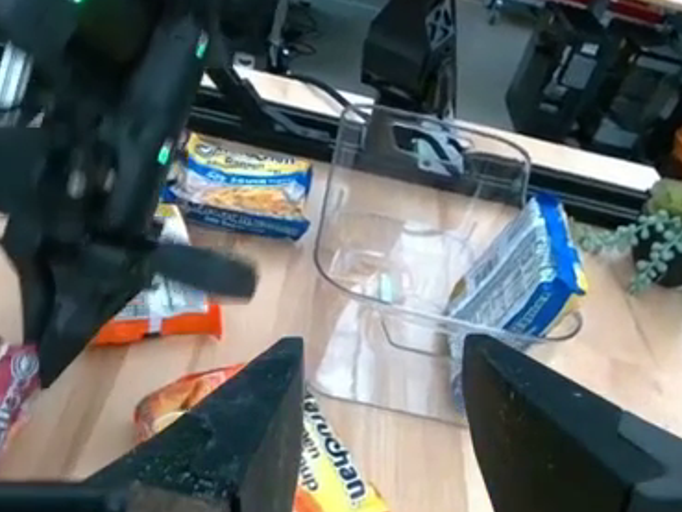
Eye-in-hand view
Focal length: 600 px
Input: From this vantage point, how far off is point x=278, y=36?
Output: 287.0 centimetres
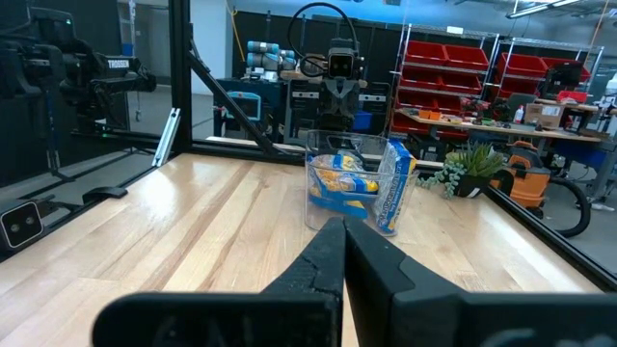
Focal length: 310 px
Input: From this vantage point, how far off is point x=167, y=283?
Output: 33.3 centimetres
